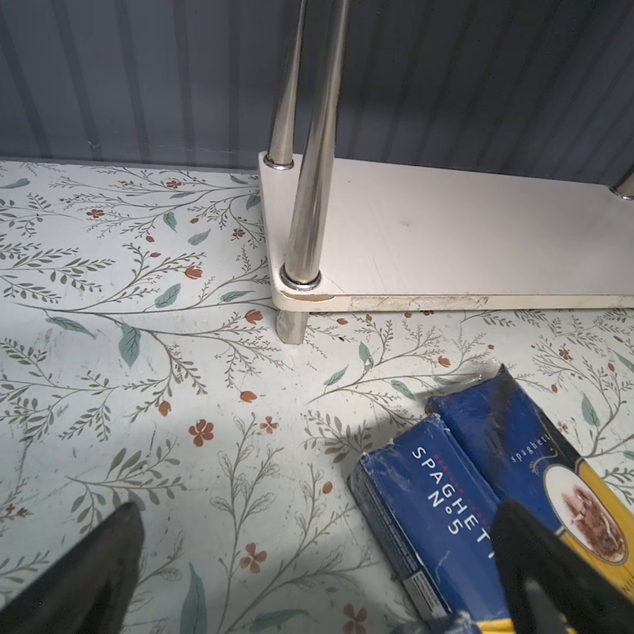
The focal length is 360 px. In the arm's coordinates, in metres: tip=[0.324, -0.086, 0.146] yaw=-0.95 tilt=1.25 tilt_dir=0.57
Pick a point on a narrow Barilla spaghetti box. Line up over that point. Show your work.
Narrow Barilla spaghetti box: at (431, 504)
Where the gripper would land: (276, 607)
Offset right in the image ≈ 0.079 m
Offset up in the image ≈ 0.038 m
Image right, in the arm's axes = (cos(yaw), sin(yaw)) = (cos(-0.95), sin(-0.95)) = (0.582, -0.813)
Image up, in the arm's axes = (-sin(yaw), cos(yaw)) = (0.813, 0.582)
Move = offset right × image right + offset up × image up = 0.079 × (0.582, -0.813) + 0.038 × (0.813, 0.582) = (0.077, -0.042) m
New position = tip + move = (0.324, -0.086) + (0.077, -0.042) = (0.401, -0.128) m
Distance to move = √(0.077² + (-0.042)²) = 0.088 m
Lined up already (within 0.02 m)? 0.088 ≥ 0.02, so no
